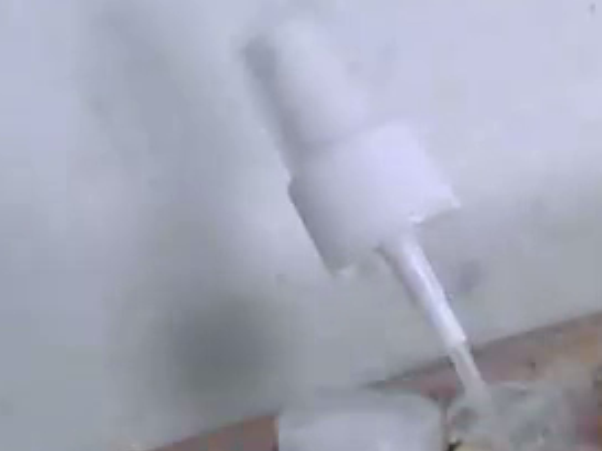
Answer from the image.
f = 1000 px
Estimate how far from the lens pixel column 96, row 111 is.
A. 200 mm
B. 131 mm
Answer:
A. 200 mm
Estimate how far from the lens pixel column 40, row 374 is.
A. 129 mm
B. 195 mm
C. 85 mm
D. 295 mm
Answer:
B. 195 mm
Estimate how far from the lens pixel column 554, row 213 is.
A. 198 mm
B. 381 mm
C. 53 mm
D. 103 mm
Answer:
A. 198 mm
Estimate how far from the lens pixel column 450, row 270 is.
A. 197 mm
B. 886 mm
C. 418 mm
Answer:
A. 197 mm
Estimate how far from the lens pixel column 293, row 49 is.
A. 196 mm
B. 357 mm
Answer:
A. 196 mm
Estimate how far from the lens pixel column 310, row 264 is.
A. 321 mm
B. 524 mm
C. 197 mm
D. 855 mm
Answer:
C. 197 mm
